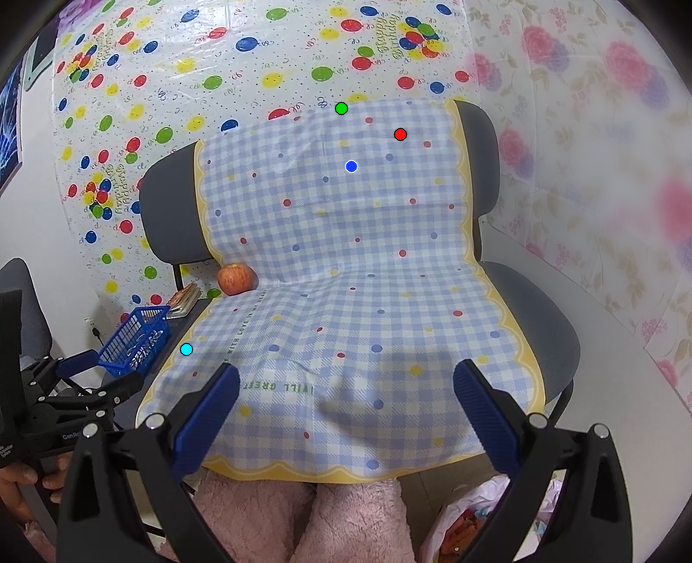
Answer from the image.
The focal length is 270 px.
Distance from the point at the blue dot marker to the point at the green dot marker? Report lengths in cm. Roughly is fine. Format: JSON {"answer_cm": 14}
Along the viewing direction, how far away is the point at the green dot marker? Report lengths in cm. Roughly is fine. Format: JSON {"answer_cm": 45}
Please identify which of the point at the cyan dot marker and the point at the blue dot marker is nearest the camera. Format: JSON {"answer": "point at the cyan dot marker"}
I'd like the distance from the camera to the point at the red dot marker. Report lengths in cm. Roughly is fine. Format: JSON {"answer_cm": 45}
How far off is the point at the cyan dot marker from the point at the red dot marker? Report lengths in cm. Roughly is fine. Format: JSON {"answer_cm": 57}
